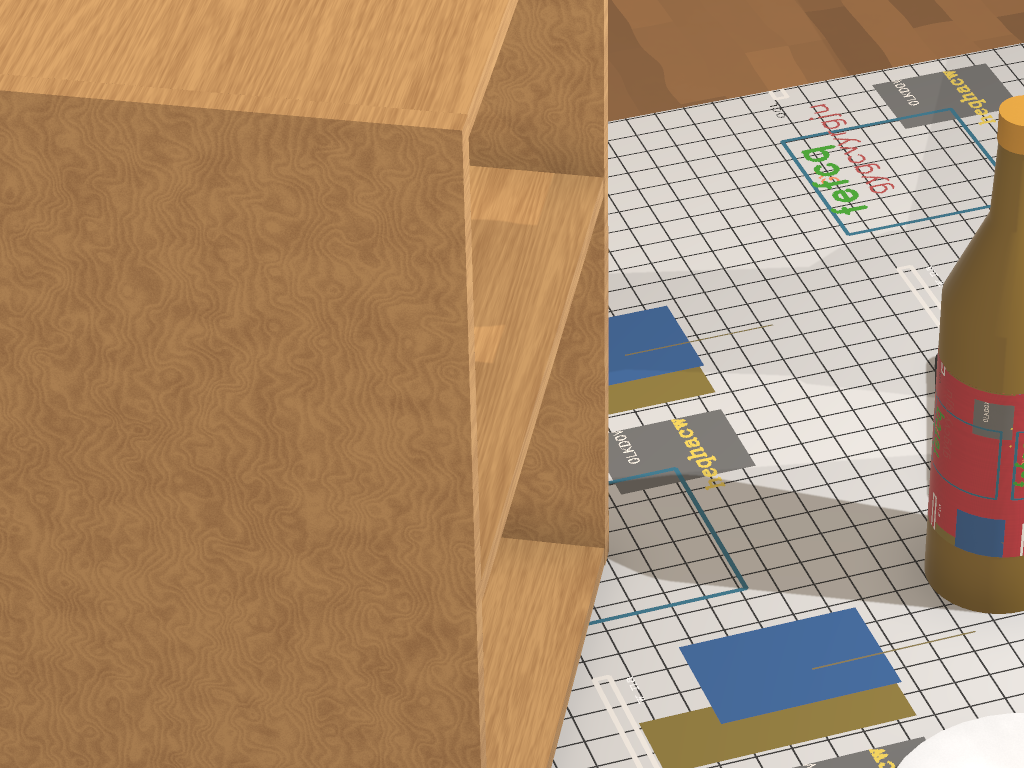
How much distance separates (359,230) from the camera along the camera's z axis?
1.525 metres

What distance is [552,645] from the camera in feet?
6.515

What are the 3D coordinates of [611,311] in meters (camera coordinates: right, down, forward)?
(0.061, -0.044, 2.255)

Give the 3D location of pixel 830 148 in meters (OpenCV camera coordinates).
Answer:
(0.207, -0.153, 2.398)

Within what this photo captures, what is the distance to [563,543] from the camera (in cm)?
205.5

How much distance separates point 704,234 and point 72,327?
2.634 feet

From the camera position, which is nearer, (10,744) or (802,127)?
(10,744)

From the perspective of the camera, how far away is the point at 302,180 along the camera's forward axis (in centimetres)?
151.5

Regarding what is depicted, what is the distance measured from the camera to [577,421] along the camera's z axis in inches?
78.84

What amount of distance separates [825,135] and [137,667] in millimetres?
860

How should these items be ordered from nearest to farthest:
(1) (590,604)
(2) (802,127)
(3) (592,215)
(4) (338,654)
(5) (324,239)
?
(5) (324,239), (4) (338,654), (3) (592,215), (1) (590,604), (2) (802,127)

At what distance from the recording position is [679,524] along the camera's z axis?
2.087 metres

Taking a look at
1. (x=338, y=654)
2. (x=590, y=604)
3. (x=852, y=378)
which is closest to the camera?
(x=338, y=654)

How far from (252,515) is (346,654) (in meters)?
0.085

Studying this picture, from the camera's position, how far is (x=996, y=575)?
6.573 ft

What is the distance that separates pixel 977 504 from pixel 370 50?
57.5cm

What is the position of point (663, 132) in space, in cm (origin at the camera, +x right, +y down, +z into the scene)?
(9.9, -16.5, 241.7)

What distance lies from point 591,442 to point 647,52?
2167 millimetres

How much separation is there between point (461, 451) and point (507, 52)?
1.144 feet

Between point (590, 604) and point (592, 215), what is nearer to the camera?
point (592, 215)

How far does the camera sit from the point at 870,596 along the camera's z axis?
6.671ft

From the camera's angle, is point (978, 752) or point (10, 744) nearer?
point (10, 744)

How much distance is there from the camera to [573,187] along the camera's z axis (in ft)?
6.227
